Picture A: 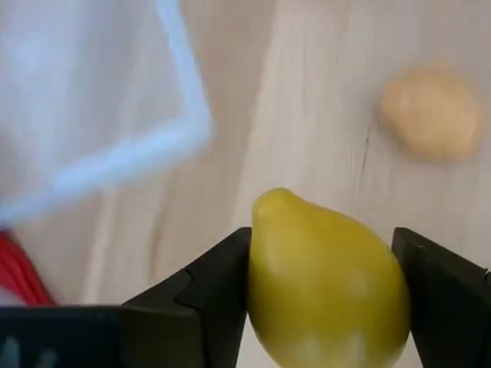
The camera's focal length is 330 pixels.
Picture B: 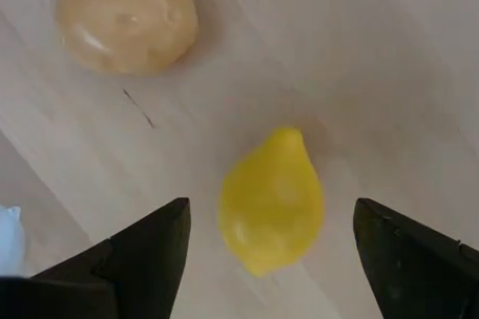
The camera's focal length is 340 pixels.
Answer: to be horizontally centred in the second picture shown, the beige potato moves right.
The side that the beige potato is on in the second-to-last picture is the right.
